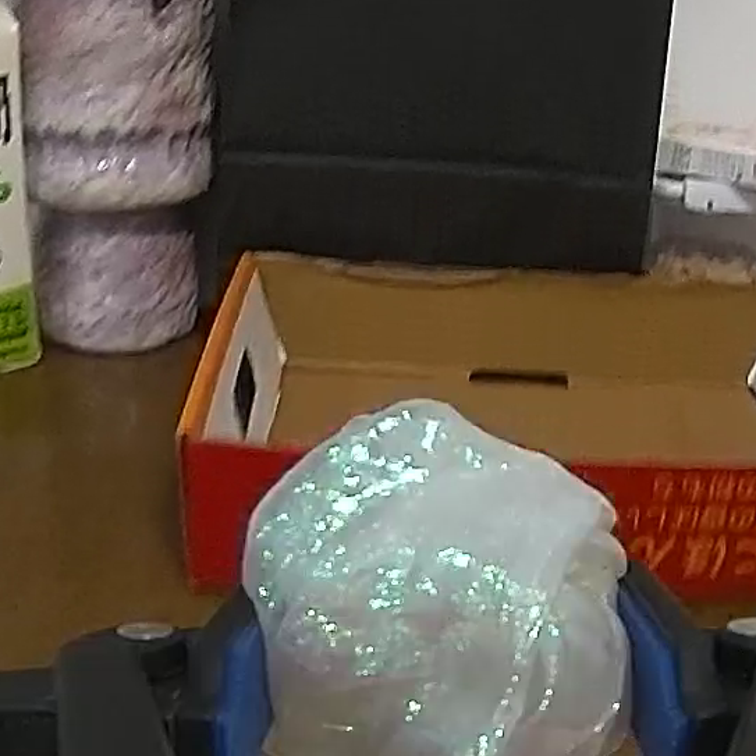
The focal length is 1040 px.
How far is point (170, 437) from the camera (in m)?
0.526
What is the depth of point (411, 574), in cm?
12.4
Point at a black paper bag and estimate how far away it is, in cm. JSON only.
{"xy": [447, 2], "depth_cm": 56.5}
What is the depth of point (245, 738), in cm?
10.6
